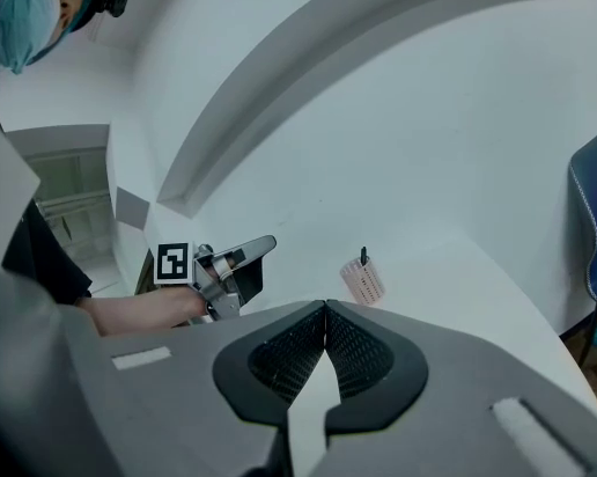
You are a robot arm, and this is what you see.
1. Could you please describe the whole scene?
A dark gripper with textured inner jaws fills the foreground, pointing towards a white table that holds a small pinkish patterned item with a dark piece at its top. On the left, a person's arm reaches in beside another gripper-like device bearing a black-and-white square marker, and part of a face with a teal mask shows at the top left corner. The background is a pale wall with curved shapes, and part of a blue chair is visible at the right edge.
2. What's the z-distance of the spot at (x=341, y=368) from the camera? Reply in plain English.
The spot at (x=341, y=368) is at a depth of 8.9cm.
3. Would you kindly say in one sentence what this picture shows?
It shows a wide-angle view from a gripper facing a white table with a small patterned item on it, while a person with a second gripper-like device is at the left.
